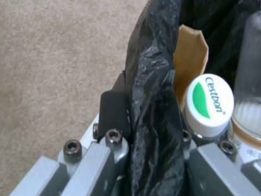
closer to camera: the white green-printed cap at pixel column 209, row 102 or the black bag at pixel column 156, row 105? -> the black bag
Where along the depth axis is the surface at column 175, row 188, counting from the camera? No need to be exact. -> approximately 9 centimeters
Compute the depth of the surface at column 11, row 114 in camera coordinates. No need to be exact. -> approximately 38 centimeters
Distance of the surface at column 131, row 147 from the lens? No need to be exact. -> approximately 9 centimeters
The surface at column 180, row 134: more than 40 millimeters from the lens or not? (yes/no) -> yes
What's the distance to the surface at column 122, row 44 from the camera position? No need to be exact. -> approximately 62 centimeters
